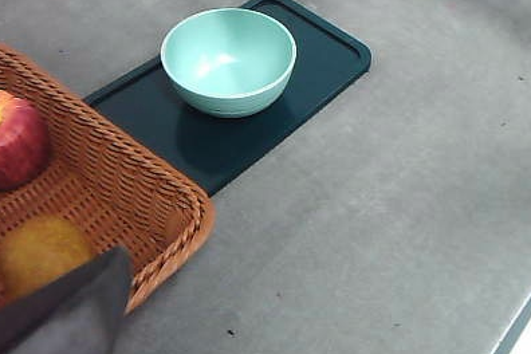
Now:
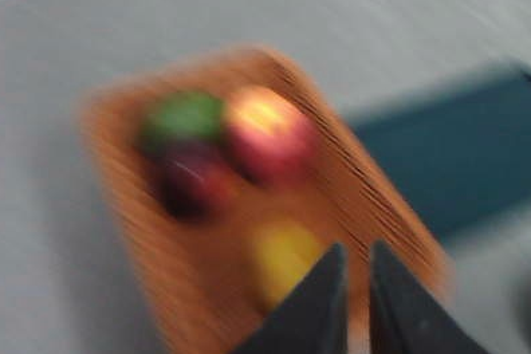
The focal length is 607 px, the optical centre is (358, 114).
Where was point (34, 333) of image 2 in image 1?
out of view
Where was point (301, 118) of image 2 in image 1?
[22, 104]
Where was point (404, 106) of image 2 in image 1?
[151, 60]
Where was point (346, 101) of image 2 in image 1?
[85, 70]
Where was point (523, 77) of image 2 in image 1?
[267, 0]
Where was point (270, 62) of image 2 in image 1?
out of view
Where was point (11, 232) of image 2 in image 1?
out of view
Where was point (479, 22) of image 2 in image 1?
out of view
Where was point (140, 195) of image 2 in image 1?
out of view
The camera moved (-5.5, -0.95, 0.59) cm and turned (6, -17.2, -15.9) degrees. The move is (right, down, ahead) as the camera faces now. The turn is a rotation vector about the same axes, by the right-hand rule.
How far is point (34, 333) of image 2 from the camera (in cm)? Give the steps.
Match in image 1: out of view, so can't triangulate
Estimated depth: about 44.4 cm
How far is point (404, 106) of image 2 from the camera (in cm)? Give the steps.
Match in image 1: (151, 60)
Lens distortion: small
With the camera's turn undone = (151, 60) rotated by (-6, 17.2, 15.9) degrees = (352, 97)
Parallax in x = 352 - 404 = -52 px
Pixels from centre = 352 - 358 = -6 px
Depth = (focal length * move right - pixels from centre * move ahead) / parallax = (607 * (-5.5) - (-6) * 0.59) / (-52) = (-3338.5 - (-3.54)) / (-52) = -3334.96 / (-52) = 64.1 cm
